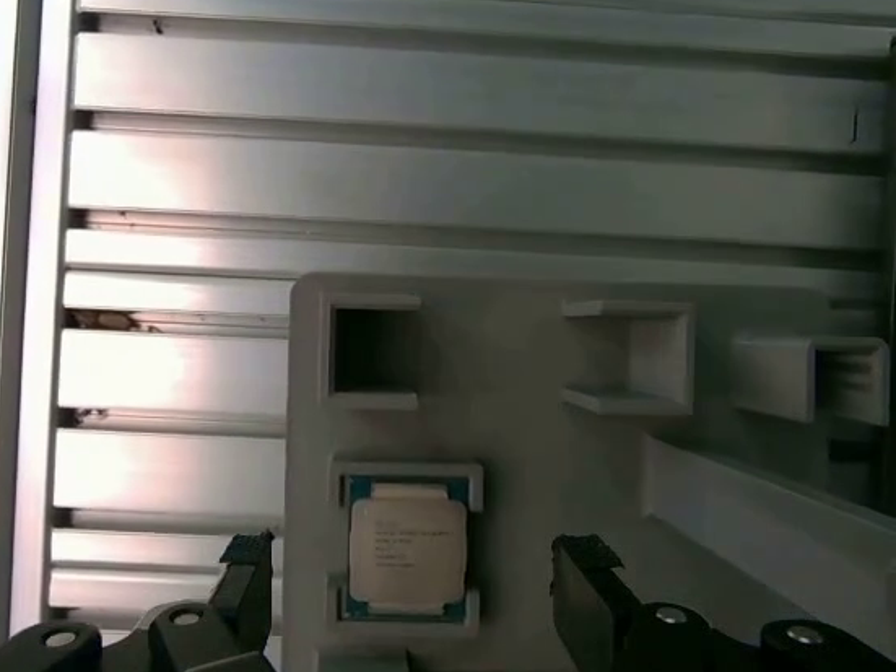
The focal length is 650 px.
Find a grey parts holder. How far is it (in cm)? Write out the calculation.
Position in the image: (789, 378)
Edges: (809, 422), (811, 338)
Size in the image = √((811 − 809)² + (422 − 338)²) = 84 px
True size ≈ 2.9 cm
Depth = focal length × true size ÷ size in the image = 650 × 2.9 ÷ 84 = 22.4 cm
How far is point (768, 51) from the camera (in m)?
0.264
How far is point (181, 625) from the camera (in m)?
0.103
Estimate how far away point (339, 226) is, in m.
0.259
